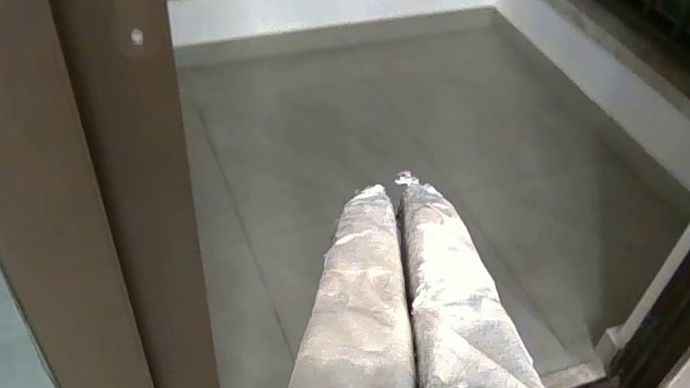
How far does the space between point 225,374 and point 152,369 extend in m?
0.662

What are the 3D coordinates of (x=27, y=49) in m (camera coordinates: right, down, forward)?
(-0.176, -0.080, 0.361)

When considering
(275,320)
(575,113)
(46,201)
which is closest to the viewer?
(46,201)

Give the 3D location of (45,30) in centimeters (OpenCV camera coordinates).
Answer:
(-16.5, -8.9, 35.9)

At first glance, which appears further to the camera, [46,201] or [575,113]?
[575,113]

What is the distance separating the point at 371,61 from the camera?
207.2 cm

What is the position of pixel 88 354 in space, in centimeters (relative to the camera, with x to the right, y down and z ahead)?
(-23.4, 14.6, 57.6)

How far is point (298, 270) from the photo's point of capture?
1529mm

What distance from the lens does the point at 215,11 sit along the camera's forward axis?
6.732 ft

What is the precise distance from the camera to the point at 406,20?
87.49 inches

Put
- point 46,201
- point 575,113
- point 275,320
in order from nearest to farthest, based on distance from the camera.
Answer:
point 46,201
point 275,320
point 575,113

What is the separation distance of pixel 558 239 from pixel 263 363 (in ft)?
2.726

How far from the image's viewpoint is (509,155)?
1862 millimetres

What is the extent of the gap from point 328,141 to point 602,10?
0.967m

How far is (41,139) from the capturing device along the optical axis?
0.403 meters

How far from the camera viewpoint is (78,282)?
0.506 meters

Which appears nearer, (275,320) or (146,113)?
(146,113)

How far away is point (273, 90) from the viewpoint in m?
1.951

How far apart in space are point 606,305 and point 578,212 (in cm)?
28.4

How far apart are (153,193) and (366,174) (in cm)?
123.1

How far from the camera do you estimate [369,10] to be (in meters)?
2.277

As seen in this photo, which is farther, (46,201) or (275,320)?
(275,320)

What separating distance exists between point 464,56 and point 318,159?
67.7 centimetres
